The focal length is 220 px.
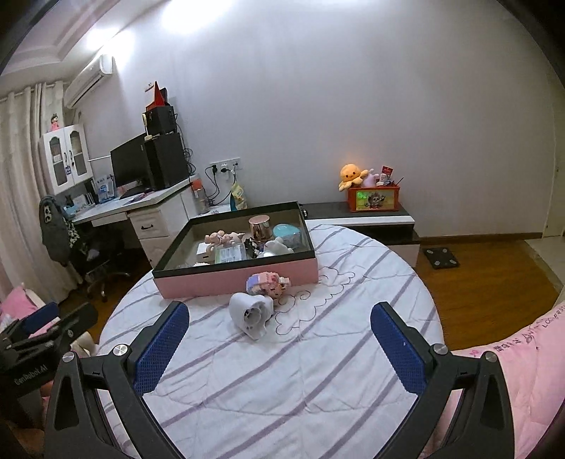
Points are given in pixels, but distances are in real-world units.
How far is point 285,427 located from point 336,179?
1463 millimetres

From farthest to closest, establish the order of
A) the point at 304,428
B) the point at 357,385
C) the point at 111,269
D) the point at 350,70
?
1. the point at 111,269
2. the point at 350,70
3. the point at 357,385
4. the point at 304,428

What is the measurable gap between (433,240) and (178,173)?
205.1 cm

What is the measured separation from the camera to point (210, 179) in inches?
61.35

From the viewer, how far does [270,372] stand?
0.211m

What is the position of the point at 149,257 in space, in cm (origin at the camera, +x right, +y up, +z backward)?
(-91.0, -10.6, -134.6)

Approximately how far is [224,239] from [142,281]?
0.700ft

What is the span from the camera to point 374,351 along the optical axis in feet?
0.685

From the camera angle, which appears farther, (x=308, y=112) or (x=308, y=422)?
(x=308, y=112)

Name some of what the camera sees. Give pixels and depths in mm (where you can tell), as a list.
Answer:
- copper-coloured jar (260,227): 445 mm
- orange toy box (374,200): 1230 mm
- pink quilt (512,371)

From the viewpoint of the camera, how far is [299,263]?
32.0cm

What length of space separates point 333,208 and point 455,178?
1.053 meters

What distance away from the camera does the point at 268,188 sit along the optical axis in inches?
60.39

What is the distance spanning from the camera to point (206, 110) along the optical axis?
130.0cm

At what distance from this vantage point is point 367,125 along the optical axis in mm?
1201

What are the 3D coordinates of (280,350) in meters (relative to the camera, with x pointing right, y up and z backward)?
(0.003, -0.128, -0.237)

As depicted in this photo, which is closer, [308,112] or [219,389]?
[219,389]

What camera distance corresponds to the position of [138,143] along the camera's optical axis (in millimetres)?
1322
